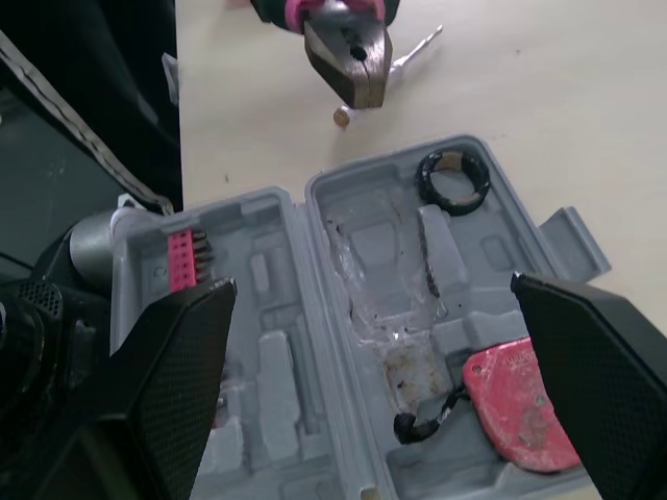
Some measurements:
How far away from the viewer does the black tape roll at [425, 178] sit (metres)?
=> 0.259
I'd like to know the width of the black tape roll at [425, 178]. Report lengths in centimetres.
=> 4.6
